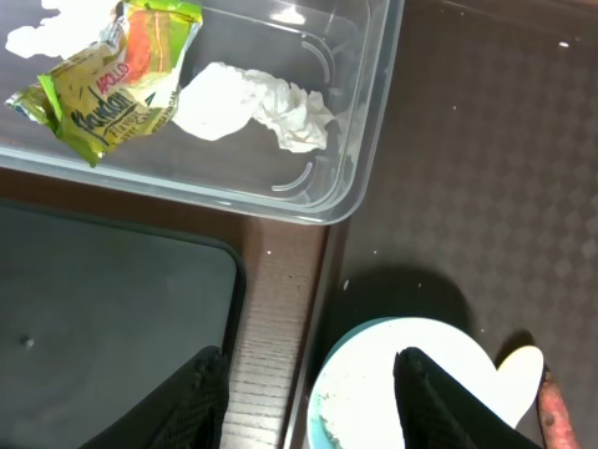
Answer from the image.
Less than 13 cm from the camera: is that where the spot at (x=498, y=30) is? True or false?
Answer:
False.
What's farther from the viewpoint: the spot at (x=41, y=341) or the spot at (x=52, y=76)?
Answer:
The spot at (x=41, y=341).
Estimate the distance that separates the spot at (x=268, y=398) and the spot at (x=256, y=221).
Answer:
12 cm.
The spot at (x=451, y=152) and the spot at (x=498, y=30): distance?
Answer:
10 cm.
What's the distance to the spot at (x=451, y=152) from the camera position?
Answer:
28 cm.
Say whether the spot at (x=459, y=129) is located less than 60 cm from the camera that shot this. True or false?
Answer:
True.
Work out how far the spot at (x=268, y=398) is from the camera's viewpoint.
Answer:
28 cm.
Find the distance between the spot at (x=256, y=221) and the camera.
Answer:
28 cm.
